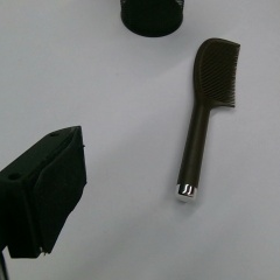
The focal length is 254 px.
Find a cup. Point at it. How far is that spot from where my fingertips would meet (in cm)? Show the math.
Where the fingertips would meet: at (193, 157), depth ≈ 11.4 cm
Cup: at (152, 16), depth ≈ 30.0 cm
Forward = object depth − fingertip depth = 30.0 − 11.4 = 18.6 cm
Right of the fingertips ≈ -3.3 cm
Down from the fingertips ≈ -15.4 cm
Total distance = √(forward² + right² + down²) = √(18.6² + (-3.3)² + (-15.4)²) = 24.4 cm
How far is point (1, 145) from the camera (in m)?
0.243
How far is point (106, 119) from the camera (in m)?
0.265
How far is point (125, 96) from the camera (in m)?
0.280
